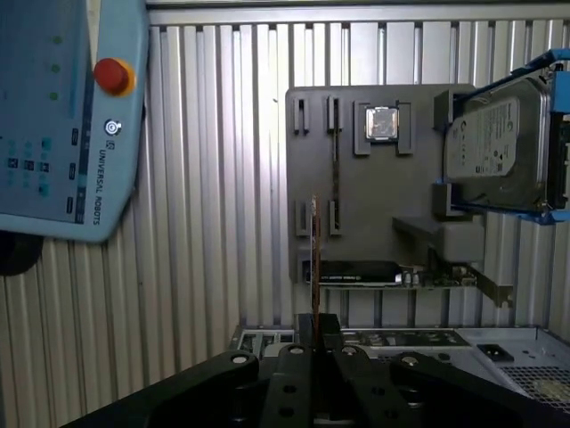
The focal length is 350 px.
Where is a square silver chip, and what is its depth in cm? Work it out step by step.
Location: (380, 118)
Edge pixels: (382, 106), (382, 140)
Size in pixels = 140 - 106 = 34 px
Real size ≈ 3.5 cm
Depth = focal length * real size / size in pixels = 350 * 3.5 / 34 = 36.0 cm
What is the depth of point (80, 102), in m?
0.36
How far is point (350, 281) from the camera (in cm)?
32.7
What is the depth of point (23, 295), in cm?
41.6
